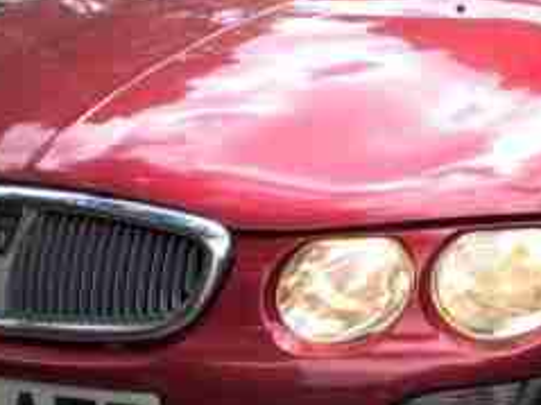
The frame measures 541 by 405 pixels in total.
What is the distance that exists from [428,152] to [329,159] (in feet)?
0.48

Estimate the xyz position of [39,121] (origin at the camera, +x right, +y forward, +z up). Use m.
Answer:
(-0.35, 2.15, 0.13)

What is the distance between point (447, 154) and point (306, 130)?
0.22m

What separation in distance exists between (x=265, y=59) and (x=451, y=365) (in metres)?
0.77

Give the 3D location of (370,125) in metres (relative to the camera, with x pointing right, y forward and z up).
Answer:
(0.15, 2.05, 0.12)

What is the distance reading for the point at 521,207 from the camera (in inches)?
72.8

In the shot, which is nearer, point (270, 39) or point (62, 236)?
point (62, 236)

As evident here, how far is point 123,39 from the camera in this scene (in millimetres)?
2547

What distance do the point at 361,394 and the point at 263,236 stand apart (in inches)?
10.0

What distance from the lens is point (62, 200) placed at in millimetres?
1967

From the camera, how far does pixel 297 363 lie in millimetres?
1807

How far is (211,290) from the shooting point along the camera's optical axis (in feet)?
6.12

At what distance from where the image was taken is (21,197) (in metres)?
1.99

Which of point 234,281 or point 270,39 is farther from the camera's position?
point 270,39

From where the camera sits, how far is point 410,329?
1.82 meters

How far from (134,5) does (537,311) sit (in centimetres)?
131

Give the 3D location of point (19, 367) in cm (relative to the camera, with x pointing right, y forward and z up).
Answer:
(-34, 193, -22)

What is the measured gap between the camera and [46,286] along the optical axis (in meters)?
1.96

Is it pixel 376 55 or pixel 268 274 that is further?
pixel 376 55

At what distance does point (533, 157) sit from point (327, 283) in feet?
1.18

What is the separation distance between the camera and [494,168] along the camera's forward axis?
192 cm
